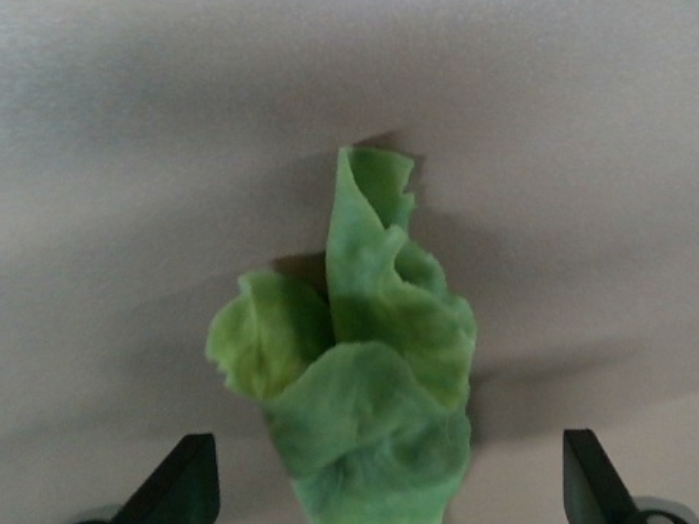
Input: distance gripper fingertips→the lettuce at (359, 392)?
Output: 3.8 centimetres
